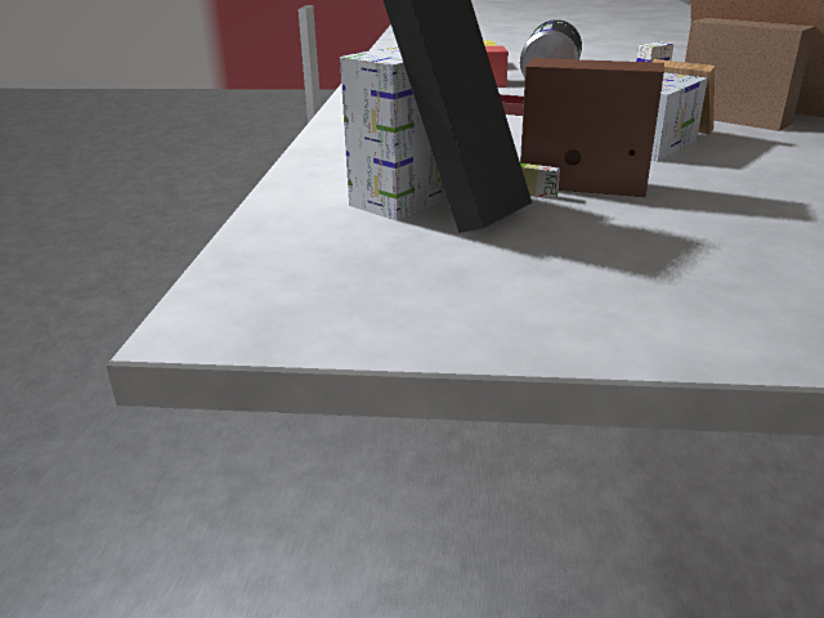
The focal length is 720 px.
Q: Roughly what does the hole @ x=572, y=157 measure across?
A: About 1.4 cm.
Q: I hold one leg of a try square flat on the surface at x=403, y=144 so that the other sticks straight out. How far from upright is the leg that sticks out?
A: About 90 degrees.
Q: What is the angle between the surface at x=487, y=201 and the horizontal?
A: About 66 degrees.
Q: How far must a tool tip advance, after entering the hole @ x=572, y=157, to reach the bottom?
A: About 0.9 cm.
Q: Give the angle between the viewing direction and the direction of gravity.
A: About 61 degrees.
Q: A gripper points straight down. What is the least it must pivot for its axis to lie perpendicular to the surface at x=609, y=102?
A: About 90 degrees.
